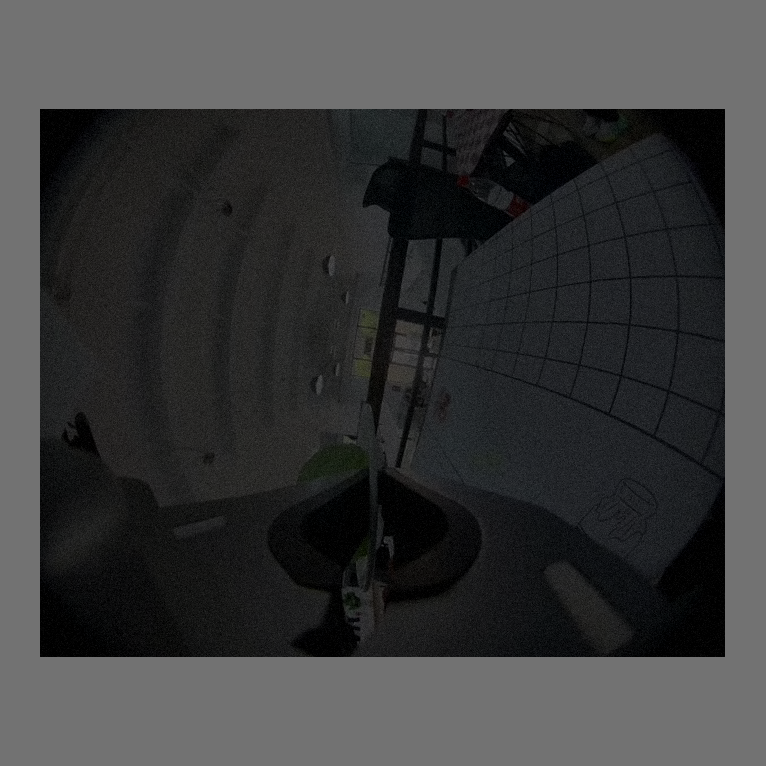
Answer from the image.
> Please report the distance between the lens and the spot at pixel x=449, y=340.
Approximately 62.8 cm
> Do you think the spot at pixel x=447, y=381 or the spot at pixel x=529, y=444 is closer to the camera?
The spot at pixel x=529, y=444
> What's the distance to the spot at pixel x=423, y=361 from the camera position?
Approximately 84.2 cm
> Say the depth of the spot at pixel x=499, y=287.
Approximately 35.9 cm
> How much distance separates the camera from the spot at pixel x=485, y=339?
Approximately 41.7 cm
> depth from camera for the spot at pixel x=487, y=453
Approximately 34.3 cm
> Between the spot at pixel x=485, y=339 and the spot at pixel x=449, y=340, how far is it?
Approximately 21.7 cm
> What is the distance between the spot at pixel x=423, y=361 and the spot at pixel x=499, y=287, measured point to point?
Approximately 51.2 cm
